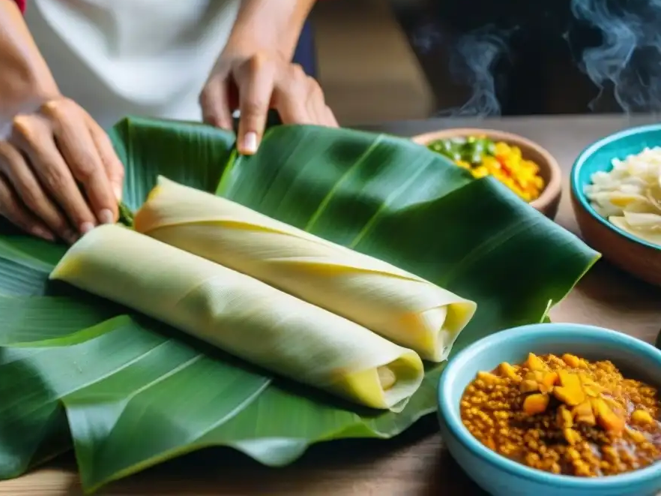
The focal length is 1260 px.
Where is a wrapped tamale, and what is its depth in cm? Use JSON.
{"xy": [241, 317], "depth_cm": 89.4}
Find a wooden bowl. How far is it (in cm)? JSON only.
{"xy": [528, 152], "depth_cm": 112.5}
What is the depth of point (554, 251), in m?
0.92
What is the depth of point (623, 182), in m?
1.04
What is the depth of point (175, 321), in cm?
92.1
